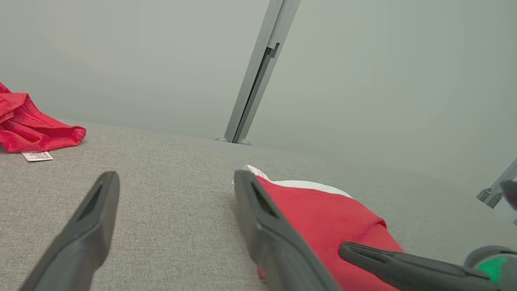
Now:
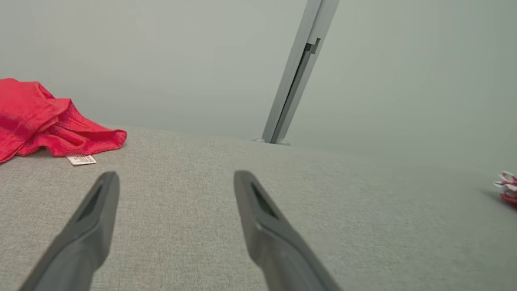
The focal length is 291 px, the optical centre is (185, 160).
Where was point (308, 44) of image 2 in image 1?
[268, 48]
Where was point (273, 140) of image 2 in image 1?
[235, 139]
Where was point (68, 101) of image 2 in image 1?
[25, 95]
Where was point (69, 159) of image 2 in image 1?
[24, 155]
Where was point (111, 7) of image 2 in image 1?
[74, 1]
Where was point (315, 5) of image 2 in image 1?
[274, 11]
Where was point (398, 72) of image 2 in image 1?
[349, 78]
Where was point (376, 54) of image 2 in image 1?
[330, 61]
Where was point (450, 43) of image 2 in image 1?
[396, 53]
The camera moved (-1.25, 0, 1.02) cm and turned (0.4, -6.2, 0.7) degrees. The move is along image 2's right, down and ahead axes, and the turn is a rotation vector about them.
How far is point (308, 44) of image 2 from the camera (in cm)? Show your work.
Match in image 1: (268, 48)
Lens distortion: small
Corrected for the turn = (268, 48) rotated by (-0.4, 6.2, -0.7) degrees = (302, 45)
Shift in x = 302 − 308 = -6 px, too small to triangulate
Depth by eye ≈ 66.6 cm
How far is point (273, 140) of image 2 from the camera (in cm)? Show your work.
Match in image 1: (235, 139)
Lens distortion: small
Corrected for the turn = (235, 139) rotated by (-0.4, 6.2, -0.7) degrees = (268, 140)
Shift in x = 268 − 273 = -5 px, too small to triangulate
Depth by eye ≈ 79.9 cm
